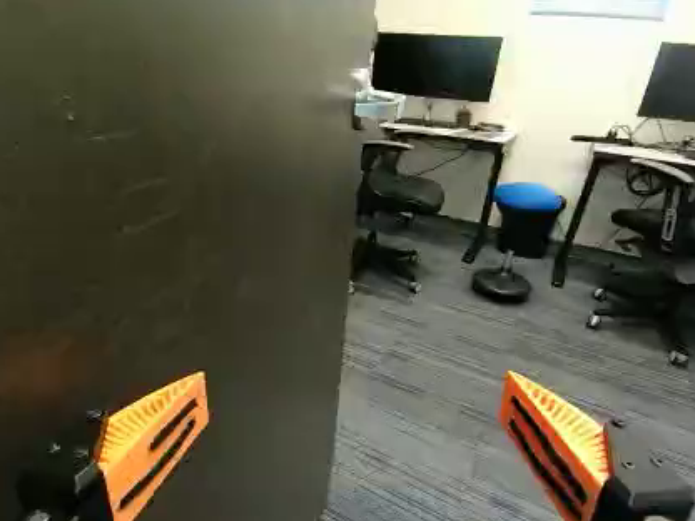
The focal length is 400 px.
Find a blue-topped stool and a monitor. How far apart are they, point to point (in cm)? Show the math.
Blue-topped stool: at (530, 207), depth ≈ 187.1 cm
Monitor: at (421, 65), depth ≈ 259.2 cm
Gap across the image ≈ 114.4 cm
Depth gap = 259.2 − 187.1 = 72.1 cm
Total distance = √(gap across the image² + depth gap²) = √(114.4² + 72.1²) = 135.2 cm
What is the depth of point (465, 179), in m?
2.97
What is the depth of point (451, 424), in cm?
137.5
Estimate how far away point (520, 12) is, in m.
2.44
